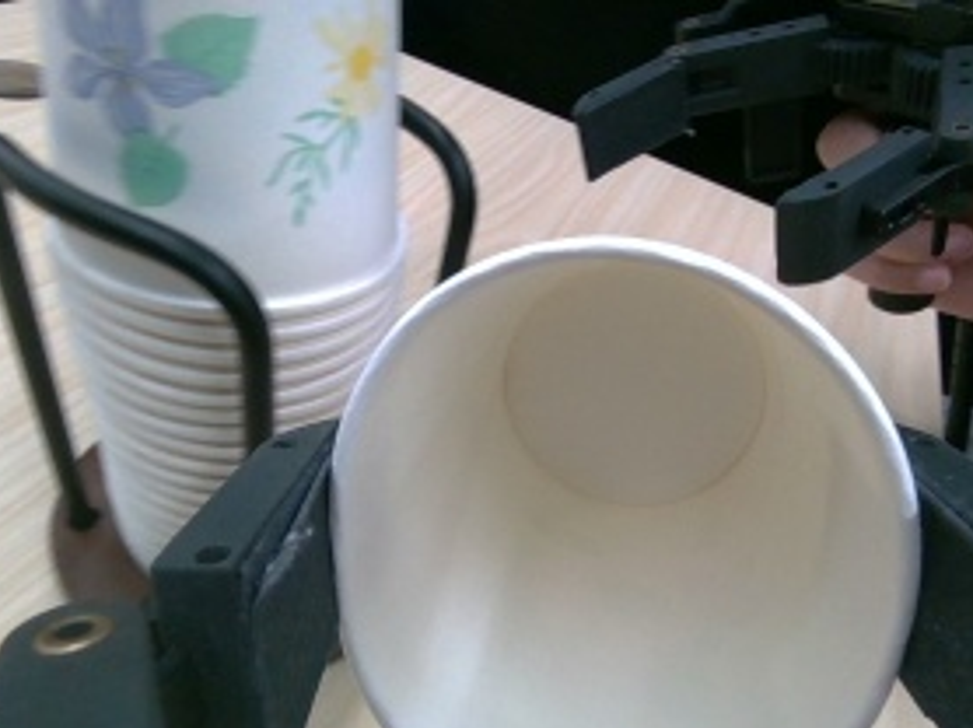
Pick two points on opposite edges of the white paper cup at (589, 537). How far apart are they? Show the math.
Actual size ≈ 6.0 cm
Edge pixels: (337, 537), (915, 537)
Size in pixels = 915 - 337 = 578 px
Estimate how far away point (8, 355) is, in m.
0.263
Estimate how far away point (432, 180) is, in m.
0.440
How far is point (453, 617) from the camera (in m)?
0.098
